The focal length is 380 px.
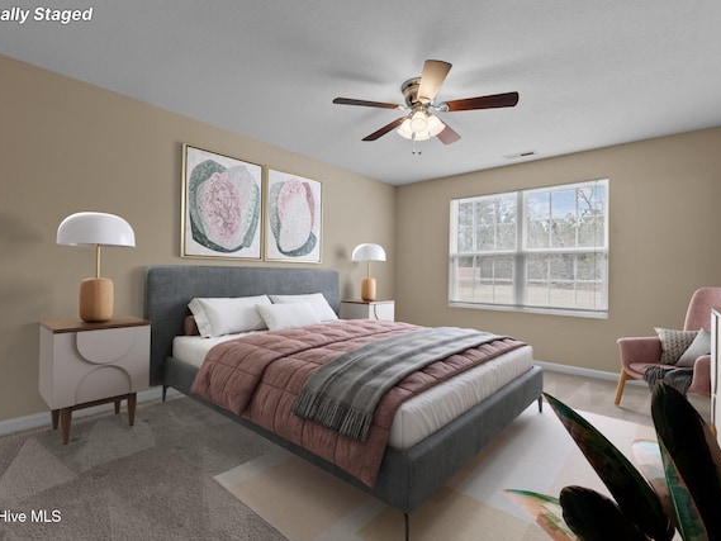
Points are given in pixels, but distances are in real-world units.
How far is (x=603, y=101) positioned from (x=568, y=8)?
4.43 ft

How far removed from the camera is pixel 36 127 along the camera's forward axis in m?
2.63

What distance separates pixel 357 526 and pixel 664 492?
5.07 ft

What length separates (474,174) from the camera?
5125 mm

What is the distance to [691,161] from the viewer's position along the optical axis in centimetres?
370

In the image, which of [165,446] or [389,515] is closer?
[389,515]

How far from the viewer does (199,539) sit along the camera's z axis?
1605 mm

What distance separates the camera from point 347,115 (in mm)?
3377

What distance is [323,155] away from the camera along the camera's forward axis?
4.50 metres

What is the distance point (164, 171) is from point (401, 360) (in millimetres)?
2687

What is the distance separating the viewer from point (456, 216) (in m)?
5.39

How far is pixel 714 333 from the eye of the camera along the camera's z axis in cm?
240

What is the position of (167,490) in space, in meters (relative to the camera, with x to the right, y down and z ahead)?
(-1.00, 1.15, 1.93)

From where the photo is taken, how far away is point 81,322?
2.56 metres

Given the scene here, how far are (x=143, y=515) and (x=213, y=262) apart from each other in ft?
7.68

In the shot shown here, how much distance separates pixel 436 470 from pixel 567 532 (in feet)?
4.47

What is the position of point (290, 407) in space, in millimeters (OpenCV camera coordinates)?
(-373, 729, 1995)

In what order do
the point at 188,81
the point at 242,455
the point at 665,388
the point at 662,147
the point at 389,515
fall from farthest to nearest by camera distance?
the point at 662,147
the point at 188,81
the point at 242,455
the point at 389,515
the point at 665,388

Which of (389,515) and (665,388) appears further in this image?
(389,515)

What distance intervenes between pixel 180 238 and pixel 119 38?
1.62 m

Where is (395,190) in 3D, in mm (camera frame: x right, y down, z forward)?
(556, -1268, 6001)

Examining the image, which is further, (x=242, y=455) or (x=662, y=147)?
(x=662, y=147)

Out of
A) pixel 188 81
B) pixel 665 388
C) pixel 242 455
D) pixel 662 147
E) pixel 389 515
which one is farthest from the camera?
pixel 662 147
